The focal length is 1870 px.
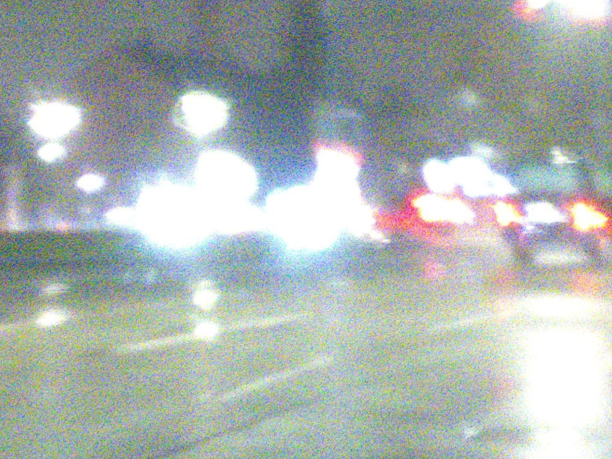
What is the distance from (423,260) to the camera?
149ft

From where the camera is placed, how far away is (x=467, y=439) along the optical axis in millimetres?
11212

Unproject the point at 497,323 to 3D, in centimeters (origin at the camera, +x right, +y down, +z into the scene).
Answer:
(203, 98, 1966)

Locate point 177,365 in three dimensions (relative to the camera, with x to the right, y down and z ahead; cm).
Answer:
(-106, 111, 1536)

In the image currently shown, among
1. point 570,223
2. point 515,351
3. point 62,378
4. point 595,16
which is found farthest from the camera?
point 595,16

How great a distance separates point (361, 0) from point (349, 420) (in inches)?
1345

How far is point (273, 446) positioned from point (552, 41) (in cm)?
3585

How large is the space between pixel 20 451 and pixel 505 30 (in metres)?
36.2

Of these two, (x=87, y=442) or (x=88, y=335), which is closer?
(x=87, y=442)

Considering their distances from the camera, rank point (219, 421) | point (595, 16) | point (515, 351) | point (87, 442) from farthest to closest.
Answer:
1. point (595, 16)
2. point (515, 351)
3. point (219, 421)
4. point (87, 442)

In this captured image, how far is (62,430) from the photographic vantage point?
11.3m

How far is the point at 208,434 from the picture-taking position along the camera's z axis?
1122cm

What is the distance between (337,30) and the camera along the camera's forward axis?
45.3 m

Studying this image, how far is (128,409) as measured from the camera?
12.5 meters

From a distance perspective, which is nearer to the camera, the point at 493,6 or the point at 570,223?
the point at 570,223

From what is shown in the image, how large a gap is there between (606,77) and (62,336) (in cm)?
2996

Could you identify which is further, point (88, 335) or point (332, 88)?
point (332, 88)

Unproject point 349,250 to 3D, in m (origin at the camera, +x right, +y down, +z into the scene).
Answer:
(1.07, 0.50, 45.55)

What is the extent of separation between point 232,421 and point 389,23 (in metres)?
34.2

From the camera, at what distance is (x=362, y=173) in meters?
45.6

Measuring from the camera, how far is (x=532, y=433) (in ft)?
38.5

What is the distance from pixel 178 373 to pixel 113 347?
79.8 inches

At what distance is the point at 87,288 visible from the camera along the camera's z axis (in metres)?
24.6
